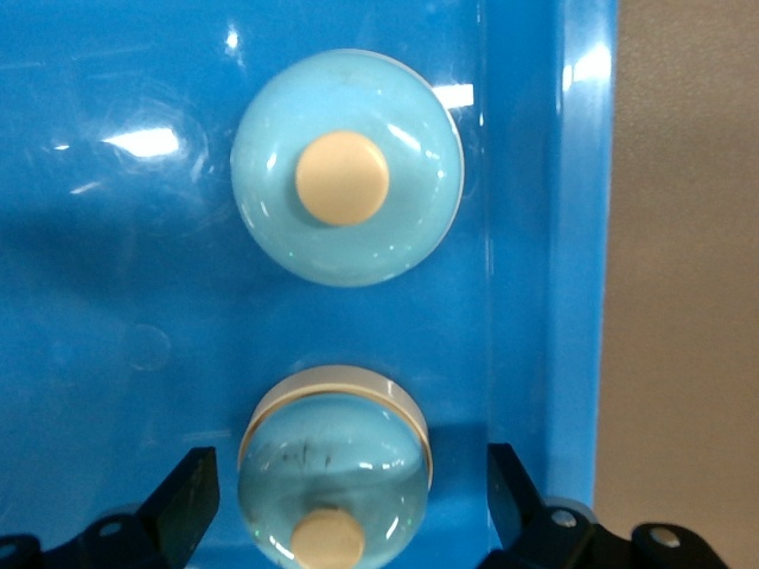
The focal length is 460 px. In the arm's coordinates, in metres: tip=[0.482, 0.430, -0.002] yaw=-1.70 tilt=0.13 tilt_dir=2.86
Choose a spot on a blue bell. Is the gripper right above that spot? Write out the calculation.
Blue bell: pixel (335, 456)
Going straight down, the gripper lands at: (352, 453)
Error right in the picture ≈ -0.002 m
Error up in the picture ≈ 0.021 m
Picture right, in the arm's axes = (cos(yaw), sin(yaw)) = (cos(-1.70), sin(-1.70)) = (-0.129, -0.992)
Picture up, in the arm's axes = (-sin(yaw), cos(yaw)) = (0.992, -0.129)
Move = error right * picture right + error up * picture up = -0.002 * (-0.129, -0.992) + 0.021 * (0.992, -0.129) = (0.021, -0.001) m
Target = tip + move = (0.482, 0.430) + (0.021, -0.001) = (0.503, 0.429) m
Length of the move = sqrt(0.021^2 + (-0.001)^2) = 0.021 m
Lined up (within 0.02 m)? 0.021 >= 0.02, so no
